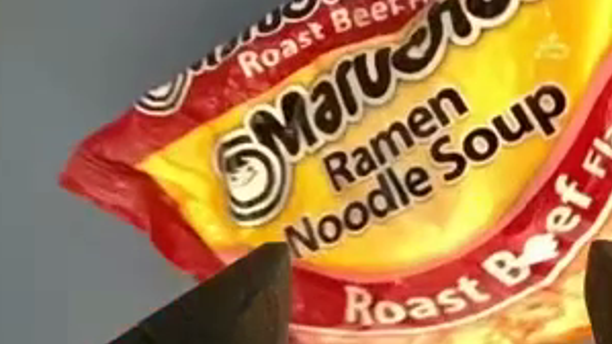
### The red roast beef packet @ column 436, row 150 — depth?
5.1 in.

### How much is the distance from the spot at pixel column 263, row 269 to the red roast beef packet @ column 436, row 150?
1.9 in.

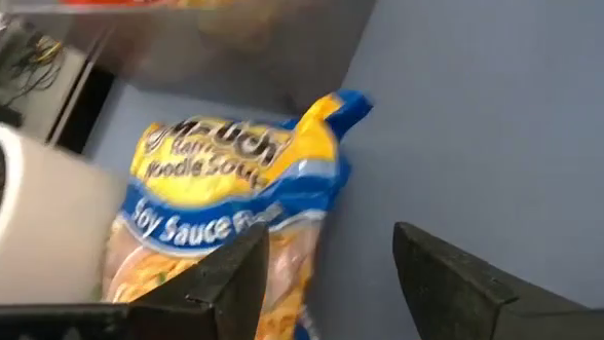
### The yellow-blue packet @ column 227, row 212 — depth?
4.7 in.

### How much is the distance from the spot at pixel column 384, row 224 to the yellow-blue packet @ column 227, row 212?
2.7 in.

